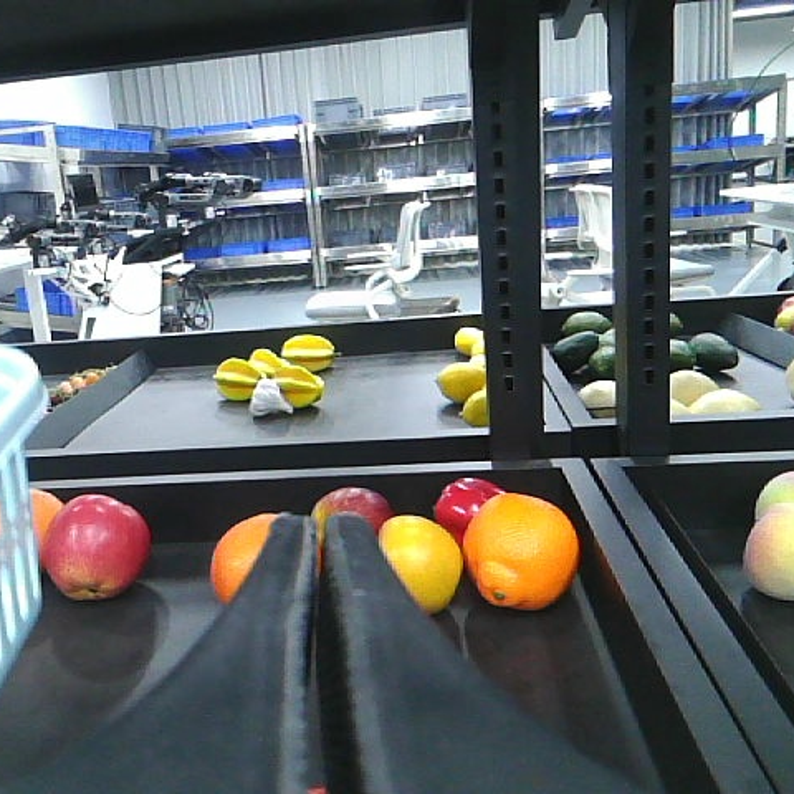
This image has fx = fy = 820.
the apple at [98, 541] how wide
about 91 mm

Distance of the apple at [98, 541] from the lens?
about 733 mm

